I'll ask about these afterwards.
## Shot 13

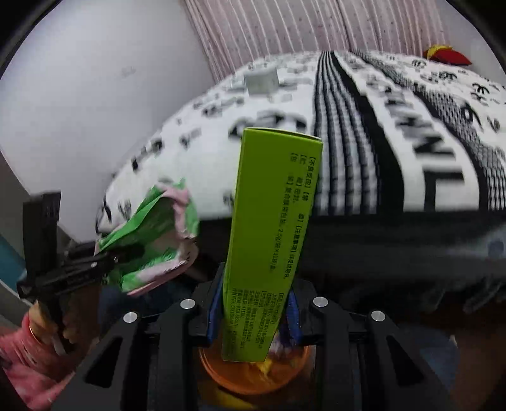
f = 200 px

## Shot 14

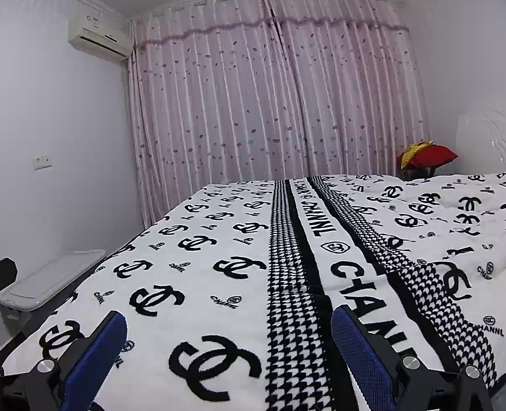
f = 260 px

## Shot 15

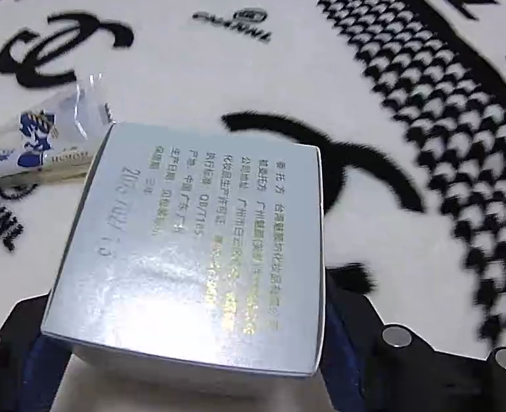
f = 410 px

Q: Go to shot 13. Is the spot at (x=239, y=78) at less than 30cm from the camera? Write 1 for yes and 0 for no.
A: 0
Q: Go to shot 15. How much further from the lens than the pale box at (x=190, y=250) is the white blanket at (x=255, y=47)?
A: about 16.3cm
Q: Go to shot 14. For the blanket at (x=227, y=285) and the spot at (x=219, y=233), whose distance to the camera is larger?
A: the spot at (x=219, y=233)
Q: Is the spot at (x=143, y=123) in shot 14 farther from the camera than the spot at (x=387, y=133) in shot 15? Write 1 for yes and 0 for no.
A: 1
